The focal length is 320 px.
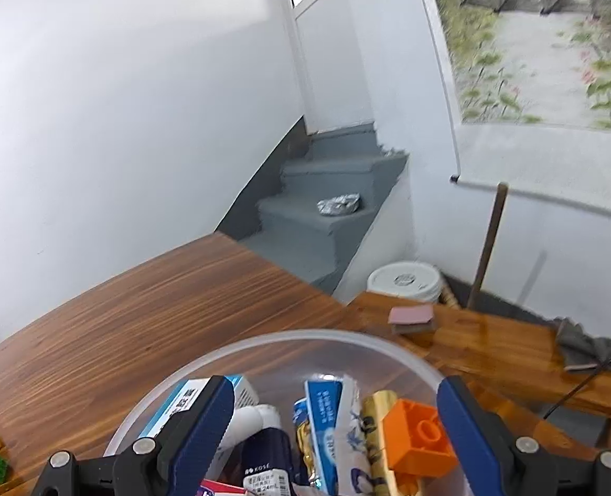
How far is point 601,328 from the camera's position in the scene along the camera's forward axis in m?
0.678

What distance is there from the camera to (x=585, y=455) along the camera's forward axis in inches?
3.92

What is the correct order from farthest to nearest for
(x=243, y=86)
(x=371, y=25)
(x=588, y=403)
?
(x=243, y=86)
(x=371, y=25)
(x=588, y=403)

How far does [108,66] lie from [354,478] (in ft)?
7.165

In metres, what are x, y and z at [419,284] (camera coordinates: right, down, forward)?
(0.444, 0.137, 1.191)

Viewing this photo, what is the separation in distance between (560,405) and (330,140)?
184.4 cm

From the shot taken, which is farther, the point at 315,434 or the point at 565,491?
the point at 315,434

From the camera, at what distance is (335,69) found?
5.462 feet

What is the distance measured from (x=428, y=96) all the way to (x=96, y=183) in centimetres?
177.3

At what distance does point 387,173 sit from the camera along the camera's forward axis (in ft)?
4.383

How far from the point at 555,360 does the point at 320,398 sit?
635 mm

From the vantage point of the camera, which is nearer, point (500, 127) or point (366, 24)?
point (500, 127)

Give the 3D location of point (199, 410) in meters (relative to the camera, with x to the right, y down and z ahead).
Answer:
(-0.035, 0.049, 0.087)

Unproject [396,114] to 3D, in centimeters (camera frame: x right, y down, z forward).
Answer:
(38.6, -60.3, 130.5)

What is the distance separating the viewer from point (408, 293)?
1.150 meters

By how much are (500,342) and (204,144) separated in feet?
6.054

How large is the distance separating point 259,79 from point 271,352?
2065mm

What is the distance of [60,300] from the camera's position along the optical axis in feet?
5.175

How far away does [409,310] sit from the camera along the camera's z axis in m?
0.749

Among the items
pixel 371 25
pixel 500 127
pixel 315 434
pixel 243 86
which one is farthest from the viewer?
pixel 243 86

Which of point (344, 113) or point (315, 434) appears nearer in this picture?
point (315, 434)

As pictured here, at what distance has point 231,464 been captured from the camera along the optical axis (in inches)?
5.83

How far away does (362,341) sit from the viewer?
215 millimetres
